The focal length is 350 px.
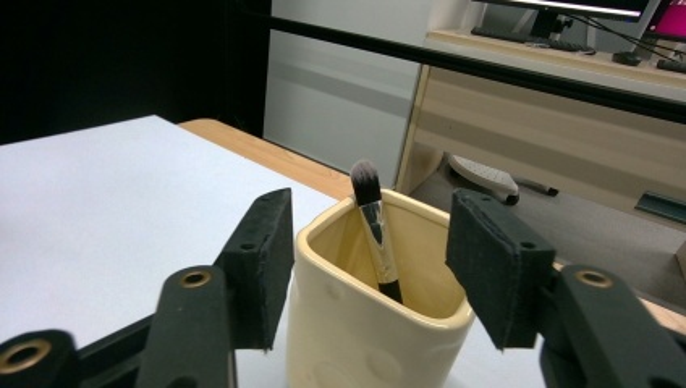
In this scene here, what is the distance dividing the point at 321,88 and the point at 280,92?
0.860ft

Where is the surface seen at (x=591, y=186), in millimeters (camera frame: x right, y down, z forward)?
(836, -23, 1173)

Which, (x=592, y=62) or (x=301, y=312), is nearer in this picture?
(x=301, y=312)

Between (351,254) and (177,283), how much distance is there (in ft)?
0.53

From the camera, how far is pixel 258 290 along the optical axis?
7.1 centimetres

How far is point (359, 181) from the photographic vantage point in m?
0.19

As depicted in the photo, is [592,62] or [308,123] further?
[308,123]

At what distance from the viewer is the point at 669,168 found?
1.03 m

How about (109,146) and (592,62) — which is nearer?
(109,146)

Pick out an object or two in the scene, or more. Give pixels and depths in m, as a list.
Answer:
- makeup brush [372,235]: 0.193 m

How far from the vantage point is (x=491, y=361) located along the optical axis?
0.24 metres

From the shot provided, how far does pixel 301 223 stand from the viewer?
35.3 cm

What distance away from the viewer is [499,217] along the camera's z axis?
0.281 ft

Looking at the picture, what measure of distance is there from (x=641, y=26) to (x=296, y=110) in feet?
4.57

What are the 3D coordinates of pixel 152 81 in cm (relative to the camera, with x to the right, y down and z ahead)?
(-69.1, -40.9, 127.5)

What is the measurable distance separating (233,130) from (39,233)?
0.34 m

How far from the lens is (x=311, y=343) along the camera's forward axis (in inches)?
6.49

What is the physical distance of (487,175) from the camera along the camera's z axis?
5.785ft
